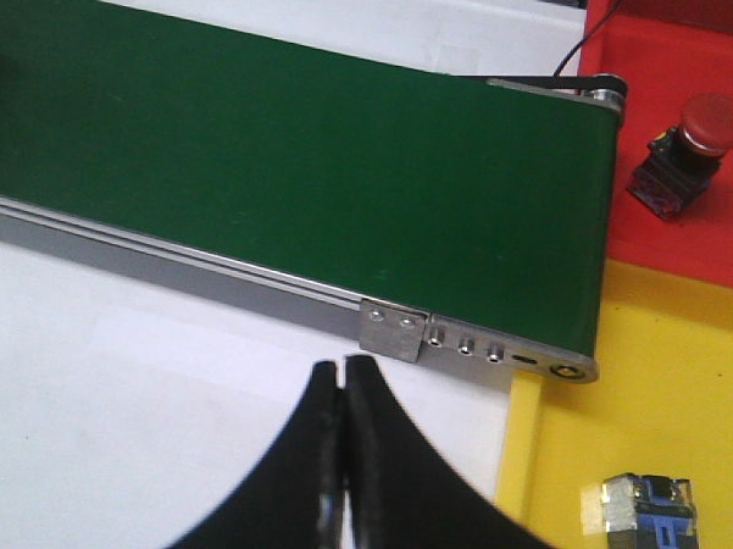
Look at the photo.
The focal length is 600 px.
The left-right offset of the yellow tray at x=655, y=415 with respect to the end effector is 0.168m right.
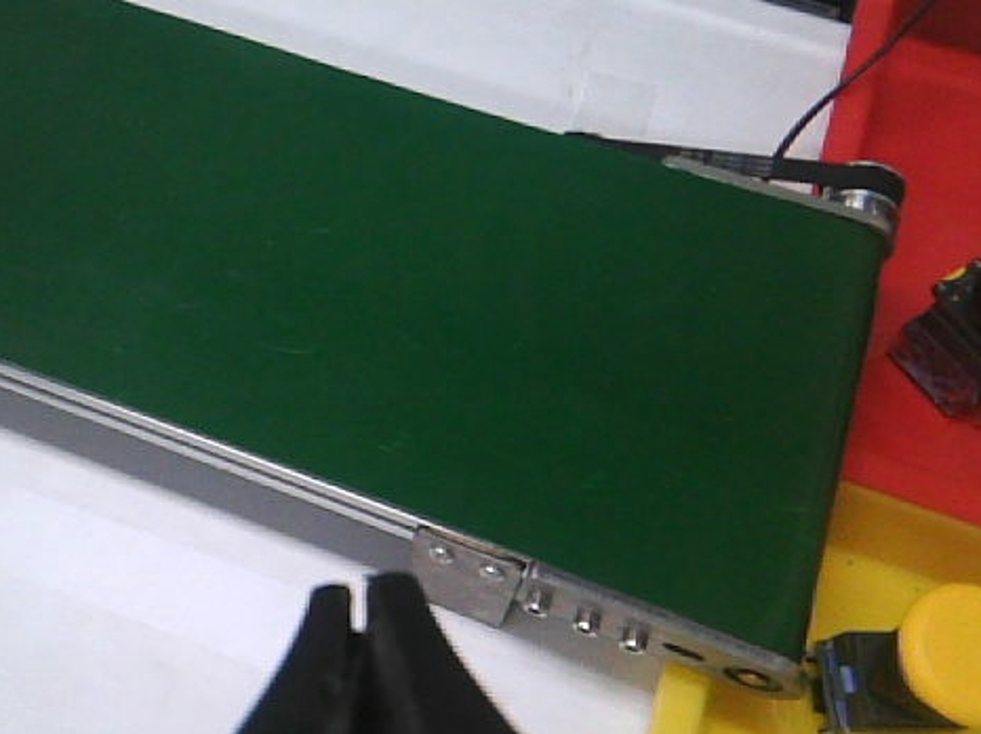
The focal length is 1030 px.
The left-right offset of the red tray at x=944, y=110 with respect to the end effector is 0.250m right.
